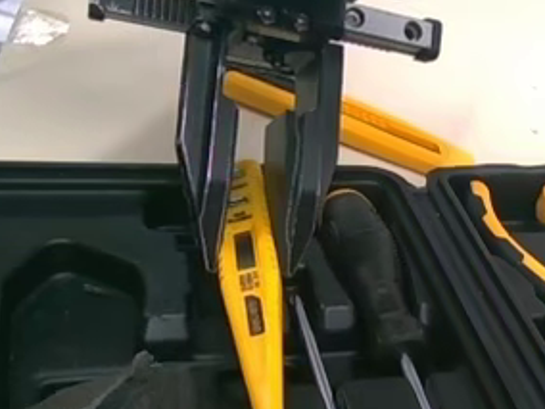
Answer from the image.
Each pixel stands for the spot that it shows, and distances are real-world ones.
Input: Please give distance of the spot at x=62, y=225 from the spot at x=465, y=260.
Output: 13.4 centimeters.
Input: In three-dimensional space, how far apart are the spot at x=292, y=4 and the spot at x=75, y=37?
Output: 22.8 centimeters.
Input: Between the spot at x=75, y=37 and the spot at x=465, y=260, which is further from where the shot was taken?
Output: The spot at x=75, y=37.
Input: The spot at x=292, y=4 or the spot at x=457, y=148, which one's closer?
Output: The spot at x=292, y=4.
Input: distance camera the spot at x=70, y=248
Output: 25.6 centimeters.
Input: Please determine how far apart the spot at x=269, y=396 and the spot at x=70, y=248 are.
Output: 9.3 centimeters.
